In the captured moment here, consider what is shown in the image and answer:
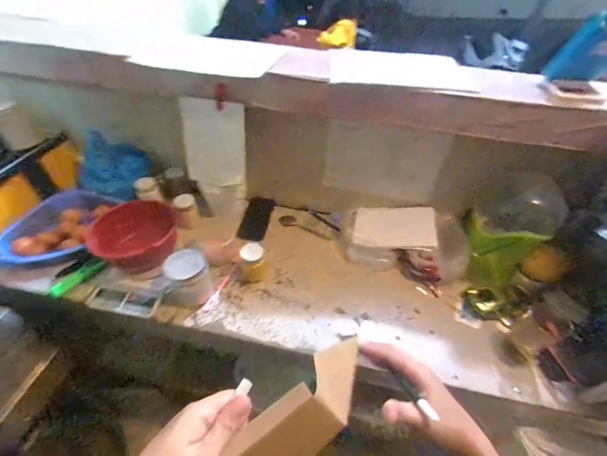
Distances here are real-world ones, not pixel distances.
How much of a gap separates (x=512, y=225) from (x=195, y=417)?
2.499 ft

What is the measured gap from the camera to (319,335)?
2.123 ft

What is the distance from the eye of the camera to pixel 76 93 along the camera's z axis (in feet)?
2.681

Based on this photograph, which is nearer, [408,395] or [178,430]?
[178,430]

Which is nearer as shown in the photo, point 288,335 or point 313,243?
point 288,335

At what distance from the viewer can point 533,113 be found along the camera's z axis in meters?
0.558

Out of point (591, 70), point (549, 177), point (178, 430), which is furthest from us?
point (591, 70)

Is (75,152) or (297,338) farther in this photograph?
(75,152)

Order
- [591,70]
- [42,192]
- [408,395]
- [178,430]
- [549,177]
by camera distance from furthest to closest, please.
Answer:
1. [42,192]
2. [591,70]
3. [549,177]
4. [408,395]
5. [178,430]

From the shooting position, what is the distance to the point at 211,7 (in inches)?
86.66

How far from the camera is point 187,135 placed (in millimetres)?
754

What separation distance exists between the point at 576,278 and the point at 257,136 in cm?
79.8

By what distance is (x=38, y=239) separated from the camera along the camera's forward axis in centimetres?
72.4

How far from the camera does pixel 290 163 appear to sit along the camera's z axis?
833 millimetres

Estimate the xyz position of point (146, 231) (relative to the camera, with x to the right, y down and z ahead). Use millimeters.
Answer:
(-367, 9, 696)

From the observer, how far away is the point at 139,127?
88.1 centimetres

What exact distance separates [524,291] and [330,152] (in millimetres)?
605

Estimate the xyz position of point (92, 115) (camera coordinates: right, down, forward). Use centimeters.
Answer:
(-60.0, -32.0, 84.9)

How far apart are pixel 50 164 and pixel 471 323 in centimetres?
115.3

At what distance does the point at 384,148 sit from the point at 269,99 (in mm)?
311

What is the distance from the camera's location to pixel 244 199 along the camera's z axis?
867 millimetres

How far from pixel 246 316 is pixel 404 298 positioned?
0.385m

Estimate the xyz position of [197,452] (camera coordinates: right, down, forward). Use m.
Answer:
(-0.085, 0.180, 0.239)
